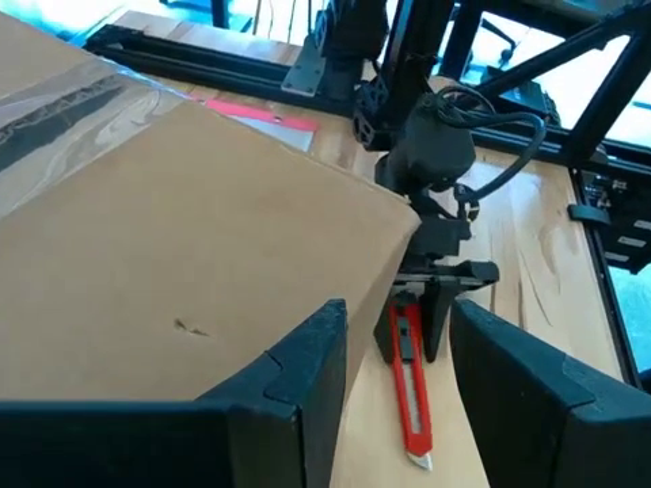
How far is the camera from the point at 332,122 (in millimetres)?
660

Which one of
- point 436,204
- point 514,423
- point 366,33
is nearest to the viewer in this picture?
point 514,423

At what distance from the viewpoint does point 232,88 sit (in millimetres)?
677

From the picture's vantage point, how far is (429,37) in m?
0.388

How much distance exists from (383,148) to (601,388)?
16.74 inches

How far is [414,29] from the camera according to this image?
15.10 inches

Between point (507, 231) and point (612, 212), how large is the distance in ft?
0.929

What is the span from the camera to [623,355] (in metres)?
0.446

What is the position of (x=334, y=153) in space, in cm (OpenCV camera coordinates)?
(1.3, -12.6, 61.4)

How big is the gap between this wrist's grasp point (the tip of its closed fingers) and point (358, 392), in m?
0.314

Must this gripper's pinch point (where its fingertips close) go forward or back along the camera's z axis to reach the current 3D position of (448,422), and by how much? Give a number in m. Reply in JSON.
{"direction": "forward", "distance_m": 0.280}

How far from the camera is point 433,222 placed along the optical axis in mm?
387

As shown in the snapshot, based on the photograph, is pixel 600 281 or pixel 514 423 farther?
pixel 600 281

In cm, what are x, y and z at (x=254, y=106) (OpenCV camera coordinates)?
(-10.5, -20.5, 66.2)

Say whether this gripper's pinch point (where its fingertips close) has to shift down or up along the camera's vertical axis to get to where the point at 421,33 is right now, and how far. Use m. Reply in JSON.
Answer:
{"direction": "up", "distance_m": 0.208}

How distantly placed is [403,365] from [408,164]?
189mm

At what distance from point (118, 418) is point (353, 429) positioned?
14.74 inches

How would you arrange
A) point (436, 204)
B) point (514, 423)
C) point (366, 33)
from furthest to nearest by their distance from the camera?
1. point (366, 33)
2. point (436, 204)
3. point (514, 423)

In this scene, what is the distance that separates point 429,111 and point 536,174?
345 millimetres

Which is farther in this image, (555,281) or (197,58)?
(197,58)

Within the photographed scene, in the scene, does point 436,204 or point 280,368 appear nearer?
point 280,368

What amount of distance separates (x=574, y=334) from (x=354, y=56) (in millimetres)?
451

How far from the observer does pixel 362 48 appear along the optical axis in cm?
58.1

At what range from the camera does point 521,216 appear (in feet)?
1.885

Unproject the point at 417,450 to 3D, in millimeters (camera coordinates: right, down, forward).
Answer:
(78, 176, 366)

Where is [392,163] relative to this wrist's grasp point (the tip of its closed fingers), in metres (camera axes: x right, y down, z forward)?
(0.047, -0.095, 0.299)

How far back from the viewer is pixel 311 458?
7.1cm
